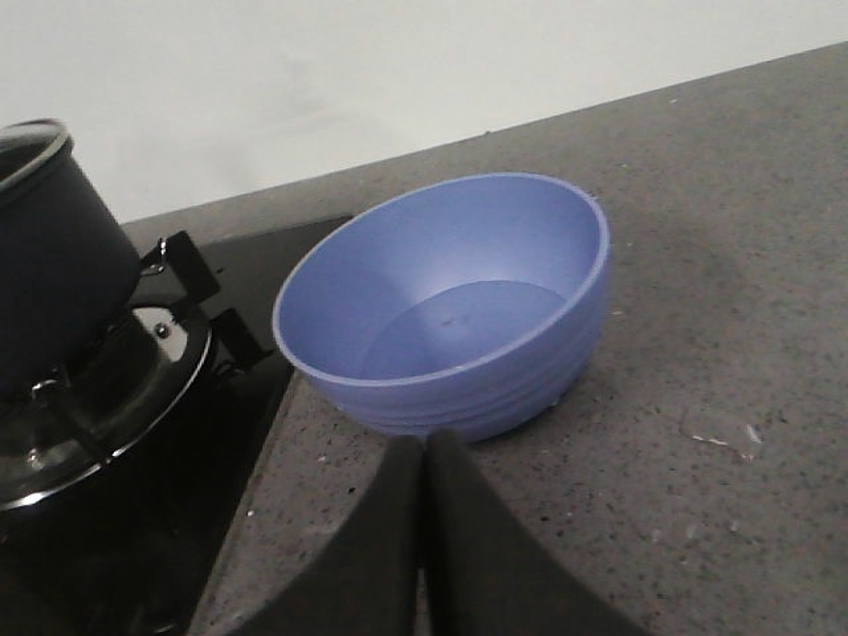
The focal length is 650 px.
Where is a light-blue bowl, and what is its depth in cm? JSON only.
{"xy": [445, 310], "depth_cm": 34.9}
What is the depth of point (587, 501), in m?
0.249
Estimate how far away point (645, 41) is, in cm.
50.6
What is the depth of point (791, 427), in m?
0.247
